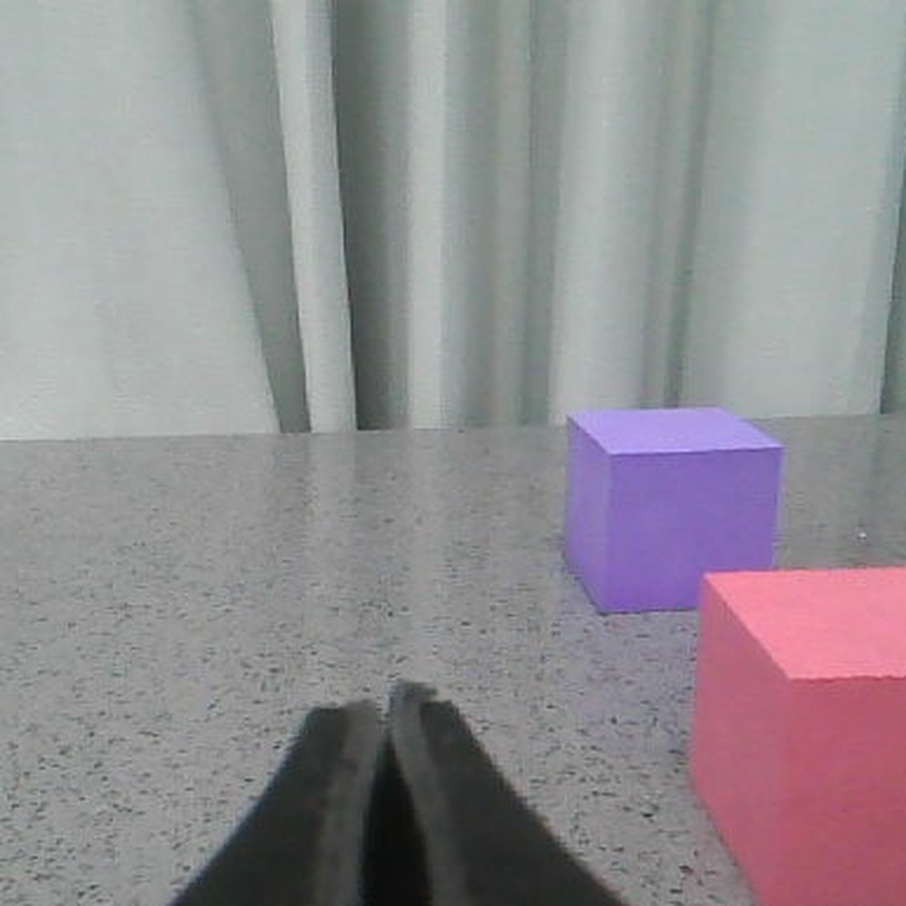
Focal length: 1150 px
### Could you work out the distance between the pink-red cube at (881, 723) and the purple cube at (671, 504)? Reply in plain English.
~16.6 centimeters

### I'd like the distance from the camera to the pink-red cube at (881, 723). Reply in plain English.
Somewhere near 23.9 centimeters.

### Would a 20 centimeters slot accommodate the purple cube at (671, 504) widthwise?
yes

